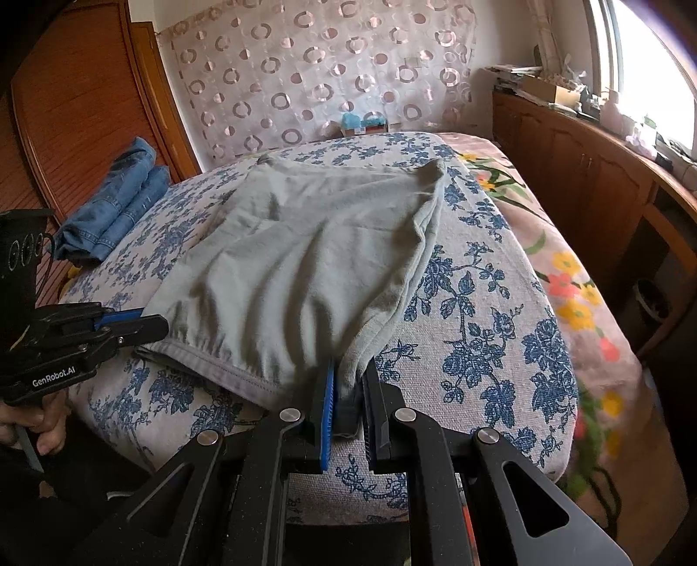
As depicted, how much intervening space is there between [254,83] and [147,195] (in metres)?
1.859

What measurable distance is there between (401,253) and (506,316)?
8.0cm

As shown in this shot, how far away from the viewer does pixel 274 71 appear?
4.756 ft

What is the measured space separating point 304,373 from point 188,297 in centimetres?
11.7

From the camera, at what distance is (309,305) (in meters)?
0.160

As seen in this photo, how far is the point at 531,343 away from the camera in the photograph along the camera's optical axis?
13.4 centimetres

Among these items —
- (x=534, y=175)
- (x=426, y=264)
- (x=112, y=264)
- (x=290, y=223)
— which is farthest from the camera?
(x=534, y=175)

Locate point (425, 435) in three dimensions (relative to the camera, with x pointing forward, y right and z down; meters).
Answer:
(0.069, 0.023, 0.036)

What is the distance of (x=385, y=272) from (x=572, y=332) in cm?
48.8

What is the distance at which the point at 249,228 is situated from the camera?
0.759ft

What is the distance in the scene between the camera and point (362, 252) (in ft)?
0.612

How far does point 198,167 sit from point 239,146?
1.346ft

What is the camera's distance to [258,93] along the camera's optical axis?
1.585 metres

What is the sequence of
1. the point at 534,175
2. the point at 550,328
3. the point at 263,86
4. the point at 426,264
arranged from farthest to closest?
the point at 263,86 > the point at 534,175 > the point at 426,264 > the point at 550,328

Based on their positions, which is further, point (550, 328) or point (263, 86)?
point (263, 86)

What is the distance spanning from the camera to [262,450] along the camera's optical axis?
0.065 m

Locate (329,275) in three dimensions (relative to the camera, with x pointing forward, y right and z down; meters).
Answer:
(0.173, -0.008, -0.019)

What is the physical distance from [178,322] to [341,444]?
0.136 metres

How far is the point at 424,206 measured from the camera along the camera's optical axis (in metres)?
0.207

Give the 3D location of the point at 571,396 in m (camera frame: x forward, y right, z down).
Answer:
(0.108, 0.125, 0.050)

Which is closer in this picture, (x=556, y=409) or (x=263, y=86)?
(x=556, y=409)

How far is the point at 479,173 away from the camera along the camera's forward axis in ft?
2.729

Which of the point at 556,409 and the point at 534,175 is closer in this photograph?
the point at 556,409
